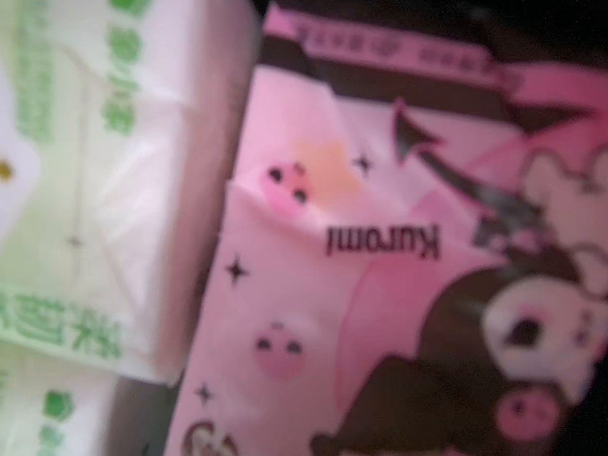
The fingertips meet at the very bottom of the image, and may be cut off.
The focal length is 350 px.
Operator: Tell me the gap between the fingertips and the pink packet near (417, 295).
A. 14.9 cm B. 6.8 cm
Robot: B
